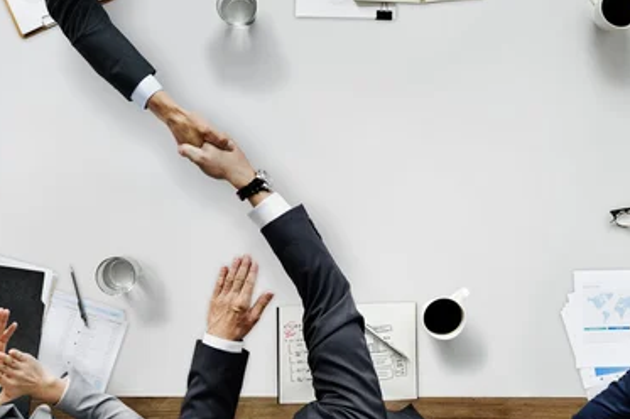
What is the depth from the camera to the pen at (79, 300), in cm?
157.3
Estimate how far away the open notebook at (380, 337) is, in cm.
156.6
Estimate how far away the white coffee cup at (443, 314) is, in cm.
153.5
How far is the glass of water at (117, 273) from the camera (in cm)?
156.2
